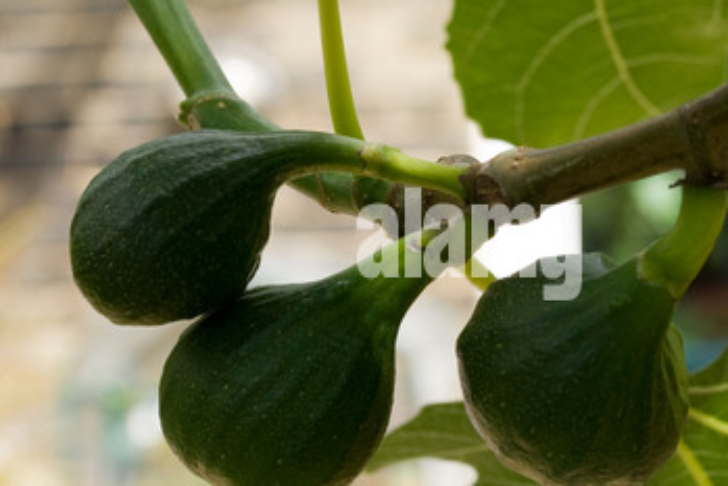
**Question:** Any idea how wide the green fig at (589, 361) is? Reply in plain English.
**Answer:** My estimate is 4.3 centimeters.

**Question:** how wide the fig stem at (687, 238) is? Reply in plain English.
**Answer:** Around 0.8 centimeters, I'd say.

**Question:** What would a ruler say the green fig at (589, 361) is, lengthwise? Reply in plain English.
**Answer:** 6.2 centimeters end to end.

